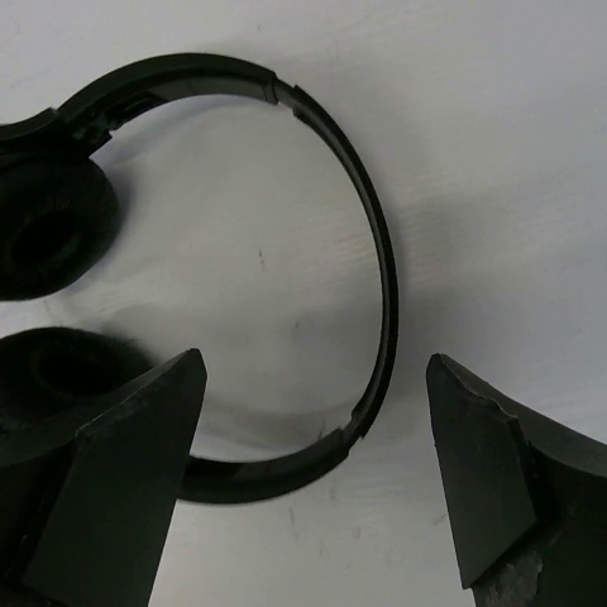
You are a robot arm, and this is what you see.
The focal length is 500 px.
### Would the fingertips stop short of being level with the headphones if the gripper moved 2cm the way it points? Return a boolean.
True

### Does the earcup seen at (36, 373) have to shift right or left so it's in the horizontal middle of the photo?
Right

### Which way does the earcup have to go in the picture to reach the headphones? Up or down?
Up

